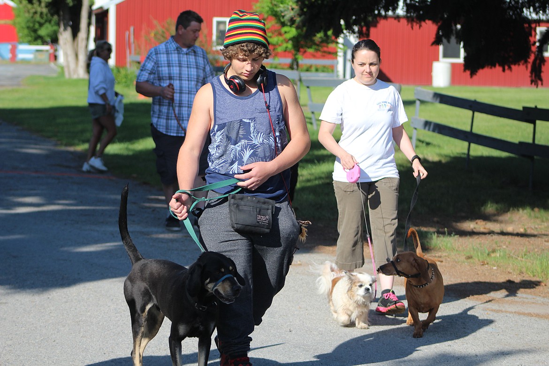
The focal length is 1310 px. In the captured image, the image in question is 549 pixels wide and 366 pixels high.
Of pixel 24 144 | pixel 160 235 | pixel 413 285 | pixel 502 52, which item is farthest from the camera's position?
pixel 24 144

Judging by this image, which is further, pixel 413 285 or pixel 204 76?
pixel 204 76

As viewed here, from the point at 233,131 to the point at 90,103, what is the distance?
1538 cm

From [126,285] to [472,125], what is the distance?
17.6 m

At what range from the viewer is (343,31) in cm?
2003

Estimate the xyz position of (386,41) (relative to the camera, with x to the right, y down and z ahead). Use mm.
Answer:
(5887, -7417, 68687)

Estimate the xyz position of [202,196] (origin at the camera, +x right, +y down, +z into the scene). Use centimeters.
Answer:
(-46, 9, 835)

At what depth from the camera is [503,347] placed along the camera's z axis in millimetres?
9047

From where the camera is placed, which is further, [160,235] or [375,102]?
[160,235]

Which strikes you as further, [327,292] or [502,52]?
[502,52]

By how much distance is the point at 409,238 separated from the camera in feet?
49.4

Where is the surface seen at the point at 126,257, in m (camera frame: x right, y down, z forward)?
(-1.49, 0.75, 13.20)

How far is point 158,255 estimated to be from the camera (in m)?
13.2

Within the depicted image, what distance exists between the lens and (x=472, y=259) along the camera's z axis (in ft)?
44.5

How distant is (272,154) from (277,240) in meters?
0.48

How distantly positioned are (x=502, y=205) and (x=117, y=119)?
7.99m

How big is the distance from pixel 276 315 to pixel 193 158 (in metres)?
3.22

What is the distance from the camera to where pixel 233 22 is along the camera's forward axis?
7.14m

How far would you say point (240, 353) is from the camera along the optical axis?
7.18m

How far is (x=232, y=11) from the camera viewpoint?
7206 centimetres

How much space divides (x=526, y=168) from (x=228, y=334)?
18.4 metres

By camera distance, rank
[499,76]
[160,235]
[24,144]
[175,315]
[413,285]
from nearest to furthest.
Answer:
[175,315]
[413,285]
[160,235]
[24,144]
[499,76]

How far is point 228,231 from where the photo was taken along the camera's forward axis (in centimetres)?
718
